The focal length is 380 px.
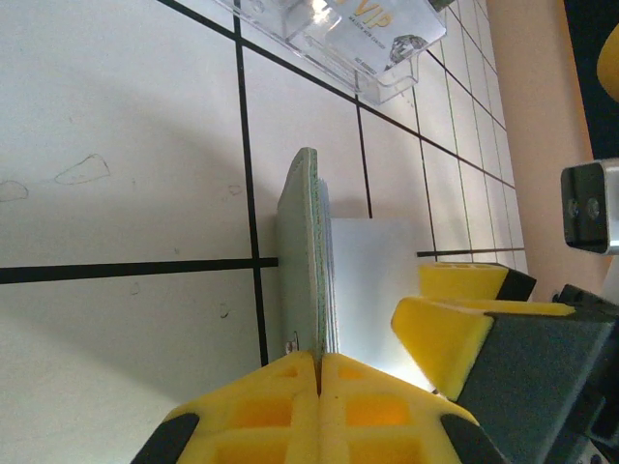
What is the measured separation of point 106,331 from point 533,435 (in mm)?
140

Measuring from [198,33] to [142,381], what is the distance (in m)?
0.13

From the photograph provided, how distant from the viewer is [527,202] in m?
0.65

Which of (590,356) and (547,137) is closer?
(590,356)

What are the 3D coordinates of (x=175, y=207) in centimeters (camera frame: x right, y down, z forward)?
(-4.6, -0.9, 13.3)

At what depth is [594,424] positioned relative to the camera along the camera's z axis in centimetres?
13.0

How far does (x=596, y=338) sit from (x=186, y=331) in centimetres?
13.4

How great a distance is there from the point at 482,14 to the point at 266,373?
0.74m

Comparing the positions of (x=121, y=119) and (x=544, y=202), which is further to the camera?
(x=544, y=202)

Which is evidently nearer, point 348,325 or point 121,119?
point 121,119

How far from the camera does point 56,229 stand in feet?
0.34

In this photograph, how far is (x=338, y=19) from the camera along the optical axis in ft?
0.66

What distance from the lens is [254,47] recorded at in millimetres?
177

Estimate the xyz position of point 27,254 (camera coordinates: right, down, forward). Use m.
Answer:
(-0.072, 0.005, 0.097)

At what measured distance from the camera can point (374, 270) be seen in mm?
211

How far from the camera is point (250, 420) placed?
0.240 ft

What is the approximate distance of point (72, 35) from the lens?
4.48 inches

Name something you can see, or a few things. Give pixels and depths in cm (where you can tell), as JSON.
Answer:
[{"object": "card", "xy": [368, 40], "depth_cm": 22.1}, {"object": "clear box", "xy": [392, 79]}]
